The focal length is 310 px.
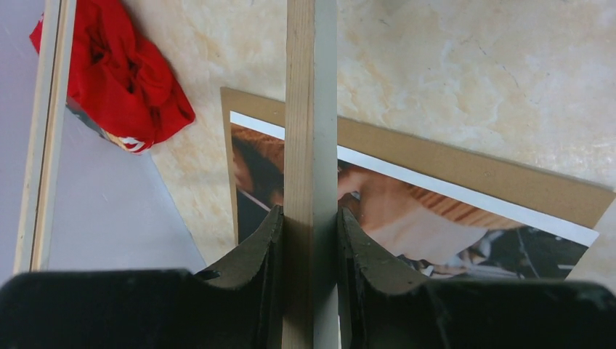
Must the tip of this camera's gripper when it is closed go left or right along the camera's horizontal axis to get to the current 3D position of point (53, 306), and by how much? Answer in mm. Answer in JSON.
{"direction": "left", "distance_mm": 26}

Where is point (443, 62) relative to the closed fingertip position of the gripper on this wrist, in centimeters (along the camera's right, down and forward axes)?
(10.9, -11.2, 11.1)

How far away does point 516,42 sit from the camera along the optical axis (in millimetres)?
230

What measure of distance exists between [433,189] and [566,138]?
0.370ft

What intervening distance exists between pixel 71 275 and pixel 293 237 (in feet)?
0.31

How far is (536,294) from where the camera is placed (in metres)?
0.03

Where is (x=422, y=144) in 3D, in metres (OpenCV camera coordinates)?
(0.104, -0.029, 0.299)

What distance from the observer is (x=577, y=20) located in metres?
0.21

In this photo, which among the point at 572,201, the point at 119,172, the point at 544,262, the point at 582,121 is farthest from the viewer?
the point at 119,172

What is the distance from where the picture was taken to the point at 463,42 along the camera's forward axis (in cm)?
24.7

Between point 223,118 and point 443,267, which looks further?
point 223,118

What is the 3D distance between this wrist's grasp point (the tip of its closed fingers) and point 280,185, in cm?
27.5

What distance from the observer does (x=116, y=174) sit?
1.827 feet

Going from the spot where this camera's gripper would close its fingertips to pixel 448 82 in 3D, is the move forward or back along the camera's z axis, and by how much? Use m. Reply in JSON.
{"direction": "forward", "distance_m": 0.116}

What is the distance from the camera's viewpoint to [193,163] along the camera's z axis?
0.51 meters

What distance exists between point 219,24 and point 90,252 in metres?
0.43

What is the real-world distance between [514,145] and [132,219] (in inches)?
23.62

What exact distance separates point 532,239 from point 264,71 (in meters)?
0.32

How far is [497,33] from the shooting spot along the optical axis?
0.23m

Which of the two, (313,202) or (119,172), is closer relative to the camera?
(313,202)

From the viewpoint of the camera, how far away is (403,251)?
36.3 cm

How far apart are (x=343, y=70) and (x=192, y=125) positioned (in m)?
0.26

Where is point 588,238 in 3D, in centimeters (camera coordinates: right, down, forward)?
(22.9, 5.3, 25.7)

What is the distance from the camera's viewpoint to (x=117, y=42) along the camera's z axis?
1.336 ft

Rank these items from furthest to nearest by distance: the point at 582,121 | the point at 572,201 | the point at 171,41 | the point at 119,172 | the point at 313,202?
the point at 119,172
the point at 171,41
the point at 572,201
the point at 582,121
the point at 313,202

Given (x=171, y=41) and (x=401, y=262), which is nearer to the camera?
(x=401, y=262)

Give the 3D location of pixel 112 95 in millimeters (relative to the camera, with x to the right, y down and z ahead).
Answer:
(-261, -103, 405)
